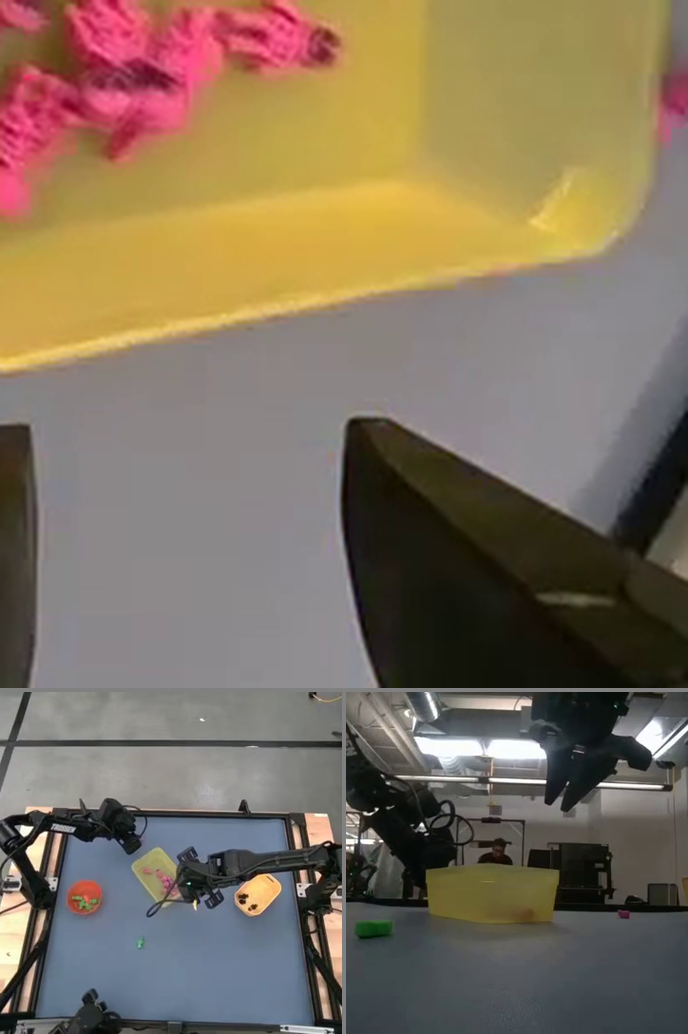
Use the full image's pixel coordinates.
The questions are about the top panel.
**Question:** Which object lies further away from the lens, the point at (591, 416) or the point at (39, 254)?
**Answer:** The point at (591, 416)

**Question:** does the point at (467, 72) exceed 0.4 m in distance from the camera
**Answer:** No

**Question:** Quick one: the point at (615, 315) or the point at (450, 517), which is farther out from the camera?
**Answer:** The point at (615, 315)

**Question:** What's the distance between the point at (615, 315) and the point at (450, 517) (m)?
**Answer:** 0.332 m

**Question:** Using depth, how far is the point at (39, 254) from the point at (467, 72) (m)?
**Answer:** 0.132 m

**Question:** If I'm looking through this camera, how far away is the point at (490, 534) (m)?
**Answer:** 0.083 m

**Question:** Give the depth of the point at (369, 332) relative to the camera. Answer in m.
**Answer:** 0.335 m

